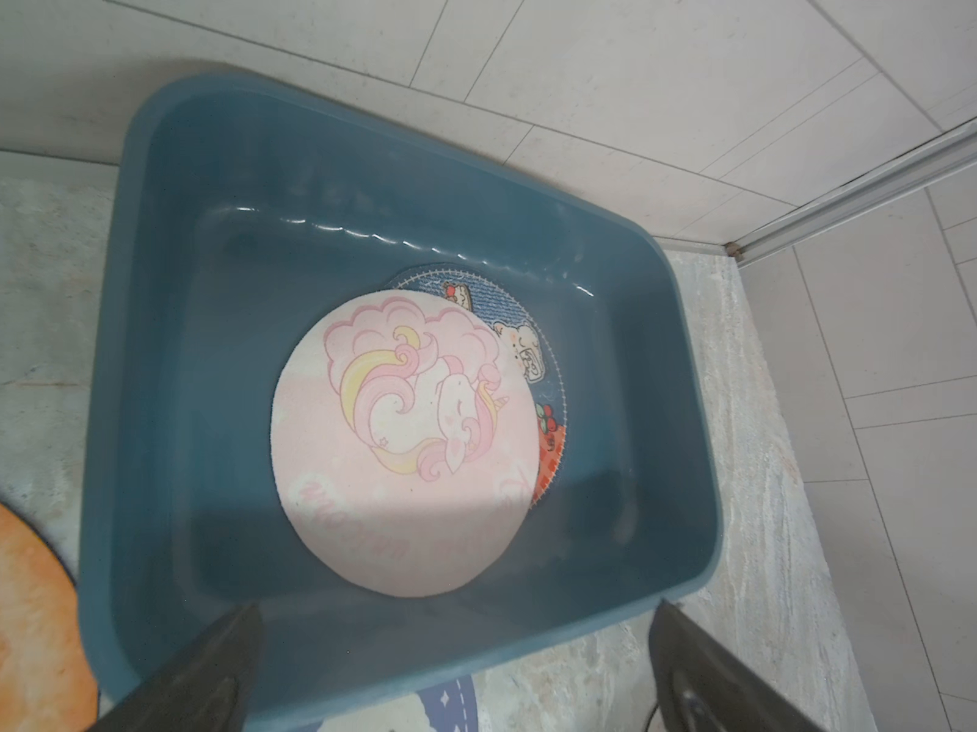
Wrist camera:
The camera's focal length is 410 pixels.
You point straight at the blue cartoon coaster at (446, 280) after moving 1.1 centimeters left and 1.4 centimeters up.
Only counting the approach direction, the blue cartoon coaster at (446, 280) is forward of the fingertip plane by 22.2 centimeters.
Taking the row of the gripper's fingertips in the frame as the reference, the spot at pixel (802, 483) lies above it.
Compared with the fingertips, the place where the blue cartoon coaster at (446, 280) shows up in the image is higher.
